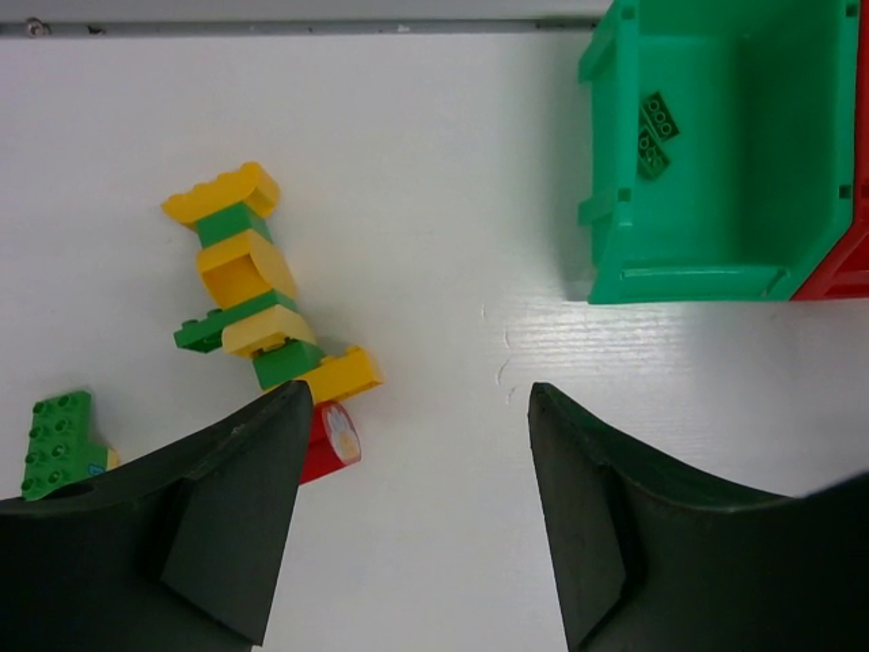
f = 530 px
Where, left or right, would the green lego at (291, 360) be in a left-right mirrored copy of the picture? Answer: right
For the green brick at (227, 223) to come late in a sideways sweep across the picture, which side should the sweep start on, left or right? Answer: right
Which side of centre would the green lego at (291, 360) appear on in a copy of this photo wrongly mirrored left-to-right once, left or right? Answer: right
